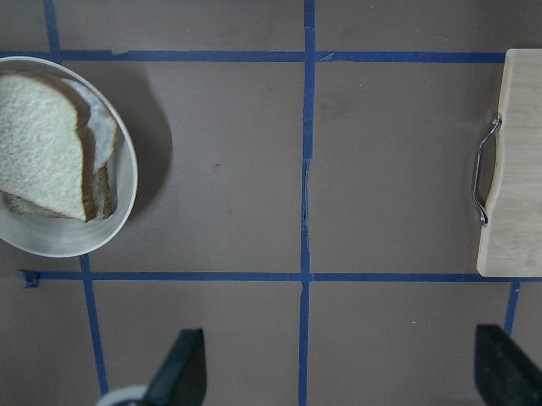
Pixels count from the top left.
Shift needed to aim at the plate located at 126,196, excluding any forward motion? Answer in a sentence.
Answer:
The horizontal and vertical correction to target the plate located at 126,196 is 19.5 cm left and 0.5 cm up.
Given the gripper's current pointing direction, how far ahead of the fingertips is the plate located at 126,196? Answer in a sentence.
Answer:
For the fingertips to be even with the plate located at 126,196, the arm must advance 29.8 cm.
